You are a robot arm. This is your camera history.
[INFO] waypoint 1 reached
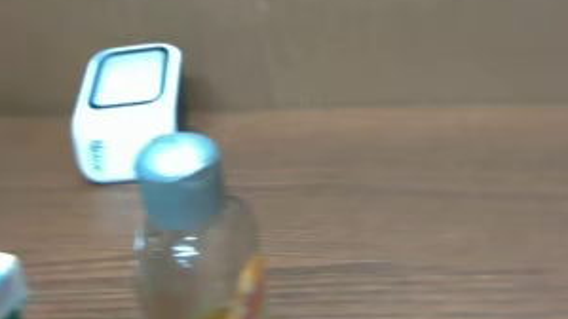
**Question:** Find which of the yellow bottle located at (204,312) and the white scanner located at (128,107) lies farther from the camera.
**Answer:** The white scanner.

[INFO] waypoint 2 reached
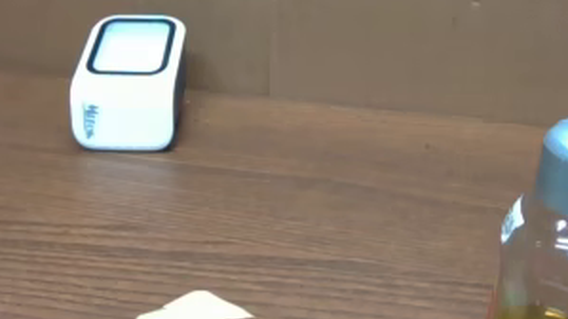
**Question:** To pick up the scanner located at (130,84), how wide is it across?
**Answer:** 9.4 cm.

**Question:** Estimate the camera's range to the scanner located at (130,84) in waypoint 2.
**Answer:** 52.3 cm.

